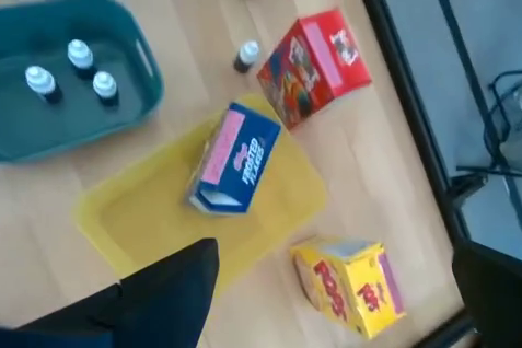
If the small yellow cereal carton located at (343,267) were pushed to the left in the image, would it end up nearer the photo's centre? yes
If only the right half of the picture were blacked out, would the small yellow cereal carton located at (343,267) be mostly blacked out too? yes
